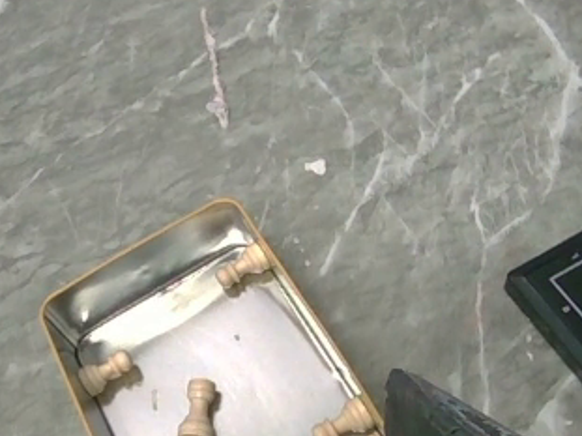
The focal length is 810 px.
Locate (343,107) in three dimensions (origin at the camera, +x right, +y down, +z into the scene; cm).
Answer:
(2.9, -6.3, 48.7)

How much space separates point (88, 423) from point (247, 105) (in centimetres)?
22.3

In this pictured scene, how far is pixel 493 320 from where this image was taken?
403 millimetres

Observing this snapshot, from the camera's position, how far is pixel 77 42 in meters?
0.557

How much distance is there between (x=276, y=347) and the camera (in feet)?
1.349

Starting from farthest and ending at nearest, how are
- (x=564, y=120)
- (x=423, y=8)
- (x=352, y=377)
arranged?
(x=423, y=8)
(x=564, y=120)
(x=352, y=377)

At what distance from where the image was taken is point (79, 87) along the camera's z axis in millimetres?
535

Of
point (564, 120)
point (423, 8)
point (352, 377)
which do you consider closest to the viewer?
point (352, 377)

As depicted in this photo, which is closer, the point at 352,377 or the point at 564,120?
the point at 352,377

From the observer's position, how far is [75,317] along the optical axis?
1.367 feet

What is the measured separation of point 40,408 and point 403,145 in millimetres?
247

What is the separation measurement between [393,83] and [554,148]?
0.321 ft

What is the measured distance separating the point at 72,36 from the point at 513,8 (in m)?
0.286

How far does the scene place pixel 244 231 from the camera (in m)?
0.427

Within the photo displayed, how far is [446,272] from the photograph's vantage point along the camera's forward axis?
0.420 m

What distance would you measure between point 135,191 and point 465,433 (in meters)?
0.390

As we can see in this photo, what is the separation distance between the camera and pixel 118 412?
0.405 meters

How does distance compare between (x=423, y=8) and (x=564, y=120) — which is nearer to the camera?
(x=564, y=120)

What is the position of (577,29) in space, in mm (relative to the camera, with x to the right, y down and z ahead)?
(158, -104, 488)

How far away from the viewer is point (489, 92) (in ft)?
1.557

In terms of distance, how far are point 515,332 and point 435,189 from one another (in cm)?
9.0

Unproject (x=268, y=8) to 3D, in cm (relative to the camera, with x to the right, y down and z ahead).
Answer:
(-1.6, -13.5, 54.0)
